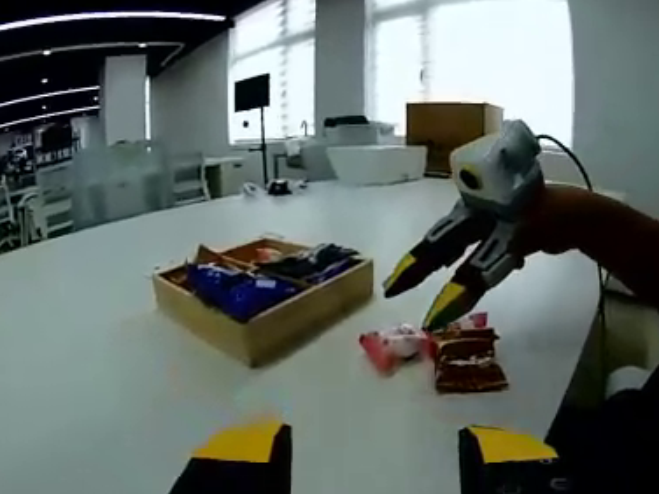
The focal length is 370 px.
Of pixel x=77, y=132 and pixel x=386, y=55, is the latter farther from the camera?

nope

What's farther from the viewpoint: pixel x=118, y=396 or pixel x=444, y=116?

pixel x=444, y=116

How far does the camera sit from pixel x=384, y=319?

0.40 metres

